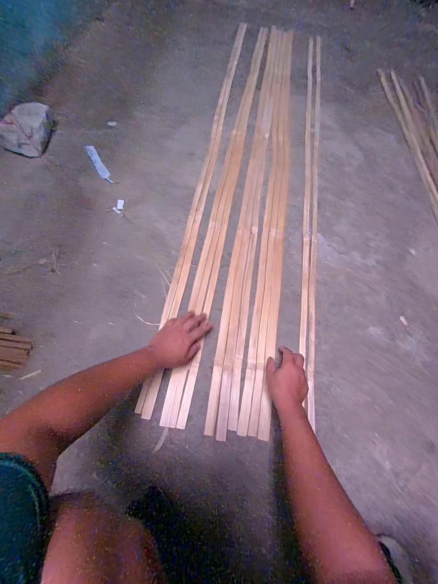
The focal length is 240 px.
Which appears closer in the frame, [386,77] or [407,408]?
[407,408]

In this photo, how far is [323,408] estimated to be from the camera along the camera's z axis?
1.955 feet

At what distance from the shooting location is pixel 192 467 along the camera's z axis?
1.687 ft

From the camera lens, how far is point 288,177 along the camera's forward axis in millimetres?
856

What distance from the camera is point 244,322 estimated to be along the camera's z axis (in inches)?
25.67

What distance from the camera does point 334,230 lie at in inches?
31.24

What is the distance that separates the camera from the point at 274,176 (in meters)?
0.85

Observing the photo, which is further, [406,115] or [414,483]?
[406,115]

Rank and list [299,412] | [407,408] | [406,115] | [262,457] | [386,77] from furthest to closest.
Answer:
[386,77]
[406,115]
[407,408]
[262,457]
[299,412]

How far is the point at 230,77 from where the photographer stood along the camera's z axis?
3.508 ft

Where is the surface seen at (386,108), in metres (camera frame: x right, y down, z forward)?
(0.711, -0.778, 1.036)

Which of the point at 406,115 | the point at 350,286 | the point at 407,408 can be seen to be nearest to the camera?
the point at 407,408

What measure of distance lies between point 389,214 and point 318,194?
247 mm

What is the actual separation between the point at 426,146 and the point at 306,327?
91.0 cm

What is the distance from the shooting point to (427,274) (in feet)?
2.41

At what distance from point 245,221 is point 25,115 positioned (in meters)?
0.78

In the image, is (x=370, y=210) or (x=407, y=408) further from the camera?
(x=370, y=210)

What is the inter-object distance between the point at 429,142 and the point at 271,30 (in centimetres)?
96.7

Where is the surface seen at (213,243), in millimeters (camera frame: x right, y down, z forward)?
(-17, -148, 740)

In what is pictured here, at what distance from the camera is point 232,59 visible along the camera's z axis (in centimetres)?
112.0

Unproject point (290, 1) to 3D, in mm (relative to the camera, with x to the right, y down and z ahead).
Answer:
(378, -1537, 1292)

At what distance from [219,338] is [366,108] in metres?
1.19

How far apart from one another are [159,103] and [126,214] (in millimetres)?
572
